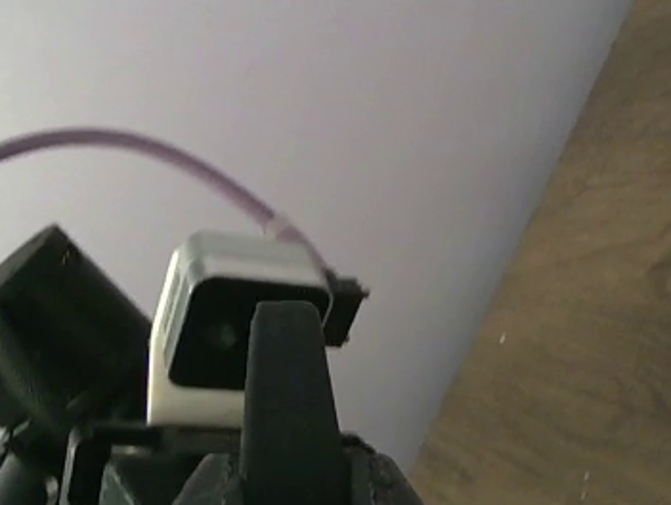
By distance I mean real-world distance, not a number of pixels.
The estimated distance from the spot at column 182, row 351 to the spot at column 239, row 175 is 527 mm.
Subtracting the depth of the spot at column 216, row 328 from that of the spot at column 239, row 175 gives 514 mm.
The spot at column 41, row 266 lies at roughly 269 mm from the camera.
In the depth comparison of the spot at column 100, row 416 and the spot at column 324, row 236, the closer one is the spot at column 100, row 416.
